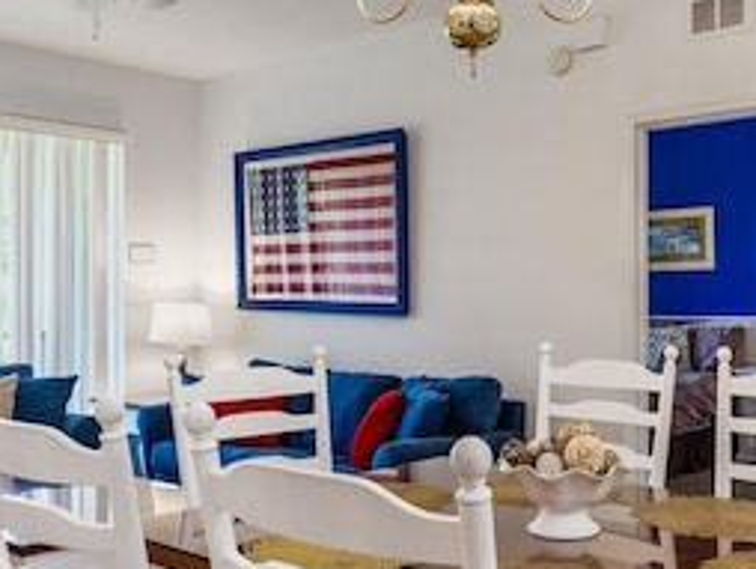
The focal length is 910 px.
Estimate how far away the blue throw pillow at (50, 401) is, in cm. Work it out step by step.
Endpoints: (16, 394), (74, 394)
Physical span ~ 30.3 cm
Apparent span = 74 - 16 = 58 px
Depth = focal length * physical span / apparent span = 910 * 30.3 / 58 = 475.4 cm
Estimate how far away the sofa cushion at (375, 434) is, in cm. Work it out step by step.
Endpoints: (400, 389), (351, 468)
Physical span ~ 41.5 cm
Apparent span = sqrt((400 - 351)**2 + (468 - 389)**2) = 93 px
Depth = focal length * physical span / apparent span = 910 * 41.5 / 93 = 406.1 cm
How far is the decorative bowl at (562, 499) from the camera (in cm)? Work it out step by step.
Endpoints: (511, 476), (616, 477)
Physical span ~ 19.9 cm
Apparent span = sqrt((616 - 511)**2 + (477 - 476)**2) = 105 px
Depth = focal length * physical span / apparent span = 910 * 19.9 / 105 = 172.5 cm
